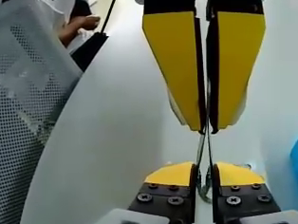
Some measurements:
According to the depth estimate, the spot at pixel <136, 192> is 0.168 m from the camera.
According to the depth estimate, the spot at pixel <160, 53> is 0.073 m from the camera.
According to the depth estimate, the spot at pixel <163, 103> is 0.235 m from the camera.
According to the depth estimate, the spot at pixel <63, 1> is 0.658 m from the camera.
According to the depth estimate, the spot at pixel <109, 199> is 0.166 m from the camera.
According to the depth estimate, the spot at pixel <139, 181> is 0.174 m from the camera.
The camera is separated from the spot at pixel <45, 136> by 0.248 m.
